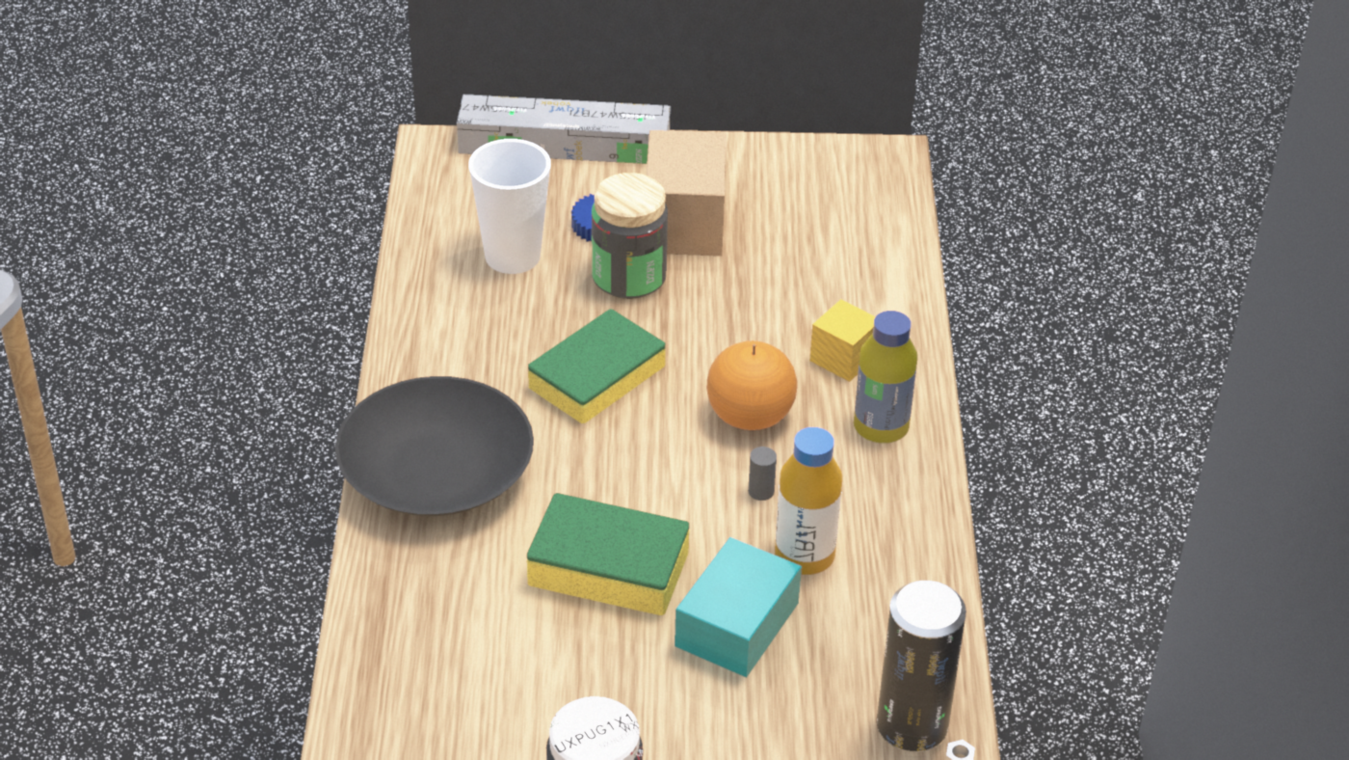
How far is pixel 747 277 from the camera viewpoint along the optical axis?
2.125 meters

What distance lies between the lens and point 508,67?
248.3 cm

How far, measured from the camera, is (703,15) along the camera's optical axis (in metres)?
2.437

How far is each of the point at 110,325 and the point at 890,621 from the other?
201.9 cm

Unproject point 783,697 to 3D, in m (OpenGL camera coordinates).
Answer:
(0.081, -0.236, -1.770)

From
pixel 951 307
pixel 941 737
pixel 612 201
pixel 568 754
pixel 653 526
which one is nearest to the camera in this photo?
pixel 568 754

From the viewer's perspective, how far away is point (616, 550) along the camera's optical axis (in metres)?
1.829

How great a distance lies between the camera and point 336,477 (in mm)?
3206

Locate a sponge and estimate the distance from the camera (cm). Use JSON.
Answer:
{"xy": [608, 554], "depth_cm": 182.6}

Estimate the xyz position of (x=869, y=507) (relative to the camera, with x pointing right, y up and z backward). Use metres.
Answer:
(0.157, -0.103, -1.917)

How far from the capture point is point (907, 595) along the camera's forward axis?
65.65 inches

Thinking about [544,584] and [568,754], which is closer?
[568,754]

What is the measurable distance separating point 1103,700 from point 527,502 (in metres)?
1.257

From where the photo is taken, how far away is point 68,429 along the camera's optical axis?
326.4 centimetres

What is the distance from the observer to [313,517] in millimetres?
3151

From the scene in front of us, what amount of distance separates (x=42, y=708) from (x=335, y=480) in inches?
19.97

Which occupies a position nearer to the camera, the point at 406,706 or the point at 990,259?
the point at 406,706

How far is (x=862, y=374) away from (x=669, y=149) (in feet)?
1.086
